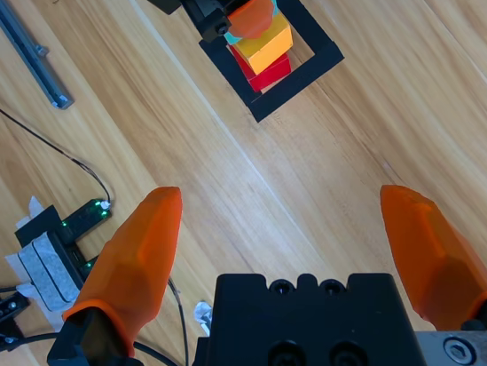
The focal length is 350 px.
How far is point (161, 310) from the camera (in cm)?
35.0
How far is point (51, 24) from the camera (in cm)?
36.7
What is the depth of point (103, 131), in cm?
35.9
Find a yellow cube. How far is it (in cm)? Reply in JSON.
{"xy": [261, 51], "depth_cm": 26.1}
